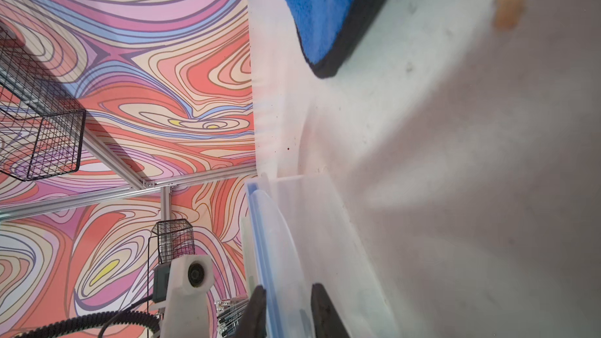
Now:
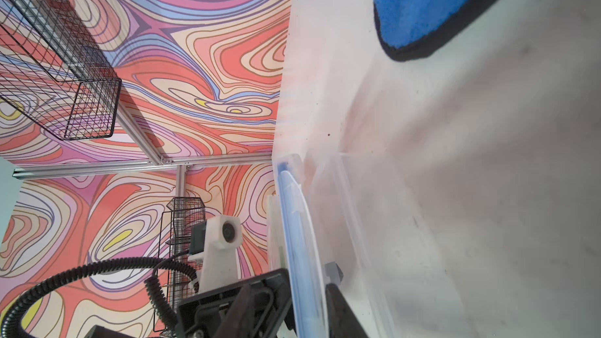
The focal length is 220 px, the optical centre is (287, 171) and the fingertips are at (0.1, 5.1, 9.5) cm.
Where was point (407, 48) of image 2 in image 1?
[320, 65]
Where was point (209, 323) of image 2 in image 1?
out of view
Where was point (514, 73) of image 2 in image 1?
[404, 92]
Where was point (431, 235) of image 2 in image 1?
[369, 262]
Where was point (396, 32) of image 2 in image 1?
[312, 48]
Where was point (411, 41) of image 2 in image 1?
[320, 57]
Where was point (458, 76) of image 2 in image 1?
[366, 94]
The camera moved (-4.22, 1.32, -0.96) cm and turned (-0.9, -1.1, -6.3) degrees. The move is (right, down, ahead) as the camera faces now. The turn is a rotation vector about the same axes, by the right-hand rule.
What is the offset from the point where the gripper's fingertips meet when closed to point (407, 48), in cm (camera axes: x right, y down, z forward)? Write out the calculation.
Same point in image 1: (320, 65)
Lens distortion: small
Corrected for the turn = (320, 65) rotated by (0.9, 1.1, 6.3) degrees = (336, 65)
Shift in x = 336 − 407 = -71 px
Pixels from centre = 336 − 287 = 49 px
Depth = (focal length × move right − pixels from centre × move ahead) ÷ shift = (220 × (-4.22) − 49 × (-0.96)) ÷ (-71) = (-928.4 − (-47.04)) ÷ (-71) = -881.36 ÷ (-71) = 12.4 cm
Right of the camera ≈ 6.8 cm
Down from the camera ≈ -6.5 cm
From the fingertips = (right, down, depth) − fingertips = (6.8, -6.5, 12.4) − (0.1, 5.1, 9.5) = (6.7, -11.6, 2.9) cm
Between the fingers? no
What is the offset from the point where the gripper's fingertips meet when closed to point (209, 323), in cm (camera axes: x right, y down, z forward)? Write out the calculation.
Same point in image 1: out of view, so can't triangulate
Depth ≈ 15.2 cm
Right of the camera ≈ -5.4 cm
Down from the camera ≈ 9.8 cm
From the fingertips = (right, down, depth) − fingertips = (-5.4, 9.8, 15.2) − (0.1, 5.1, 9.5) = (-5.5, 4.7, 5.7) cm
Between the fingers? no
